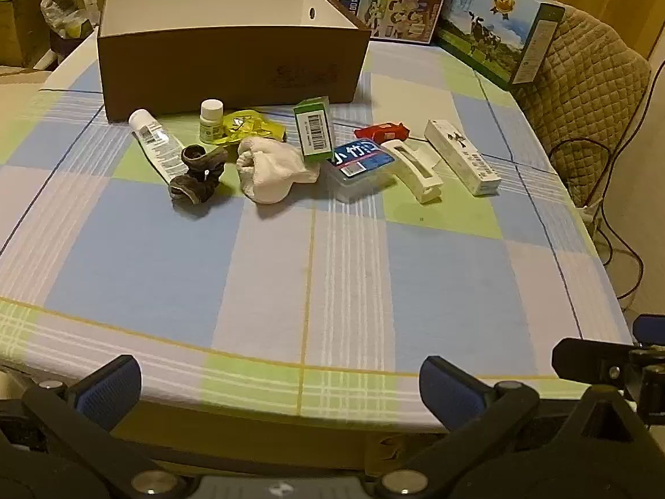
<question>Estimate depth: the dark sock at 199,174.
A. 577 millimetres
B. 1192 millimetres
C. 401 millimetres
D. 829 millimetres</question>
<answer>C.</answer>
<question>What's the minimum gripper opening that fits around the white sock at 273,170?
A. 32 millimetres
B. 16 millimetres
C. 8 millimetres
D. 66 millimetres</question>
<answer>D.</answer>
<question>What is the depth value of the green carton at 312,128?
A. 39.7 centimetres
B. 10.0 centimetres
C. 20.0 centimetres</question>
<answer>A.</answer>
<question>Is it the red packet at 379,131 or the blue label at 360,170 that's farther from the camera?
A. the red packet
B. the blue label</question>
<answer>A.</answer>
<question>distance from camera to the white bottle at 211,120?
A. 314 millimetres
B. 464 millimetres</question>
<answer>B.</answer>
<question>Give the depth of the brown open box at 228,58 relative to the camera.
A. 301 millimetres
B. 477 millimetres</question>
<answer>B.</answer>
